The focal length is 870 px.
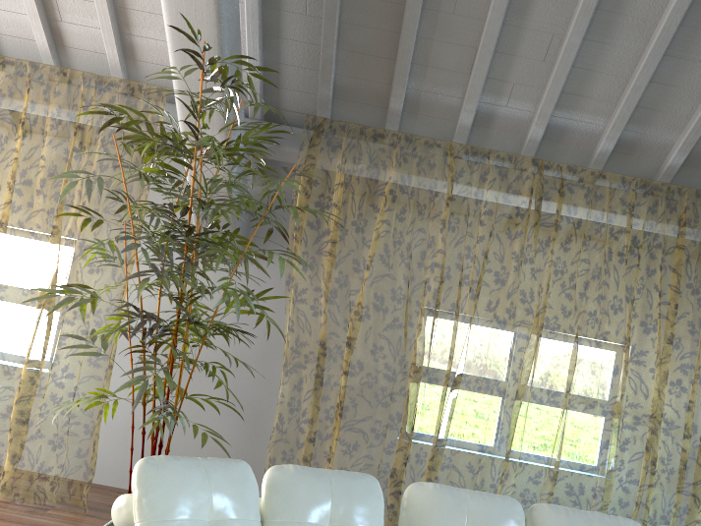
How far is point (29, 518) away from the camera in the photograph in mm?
4771

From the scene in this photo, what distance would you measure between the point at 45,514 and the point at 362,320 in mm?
6629

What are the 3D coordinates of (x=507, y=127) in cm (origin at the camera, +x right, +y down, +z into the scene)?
(95, -82, 527)

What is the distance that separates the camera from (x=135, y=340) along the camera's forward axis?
6.04 meters

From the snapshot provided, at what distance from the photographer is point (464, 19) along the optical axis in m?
4.63

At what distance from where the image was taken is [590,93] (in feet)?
16.1

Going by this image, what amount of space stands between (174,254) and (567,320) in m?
5.88

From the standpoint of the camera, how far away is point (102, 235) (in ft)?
41.4

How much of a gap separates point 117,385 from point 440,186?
622 centimetres

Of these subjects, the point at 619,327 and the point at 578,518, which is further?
the point at 619,327

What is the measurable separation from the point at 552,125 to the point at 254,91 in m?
1.91

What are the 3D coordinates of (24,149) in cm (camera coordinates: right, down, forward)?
(-483, -167, 1312)

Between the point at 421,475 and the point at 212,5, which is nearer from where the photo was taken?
the point at 212,5

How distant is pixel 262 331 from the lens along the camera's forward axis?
604 cm

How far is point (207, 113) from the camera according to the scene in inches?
187

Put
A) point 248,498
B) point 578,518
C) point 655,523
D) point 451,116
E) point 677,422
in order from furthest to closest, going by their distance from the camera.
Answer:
point 677,422
point 655,523
point 451,116
point 578,518
point 248,498

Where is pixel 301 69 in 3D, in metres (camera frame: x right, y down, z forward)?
(-0.29, -1.14, 5.17)

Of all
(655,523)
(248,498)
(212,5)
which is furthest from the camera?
(655,523)

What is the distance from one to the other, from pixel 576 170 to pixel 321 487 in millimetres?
8539

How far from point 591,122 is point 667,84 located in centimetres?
50

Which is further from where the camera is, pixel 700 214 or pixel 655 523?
pixel 700 214

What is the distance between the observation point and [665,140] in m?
5.12

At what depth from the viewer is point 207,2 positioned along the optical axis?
409 cm
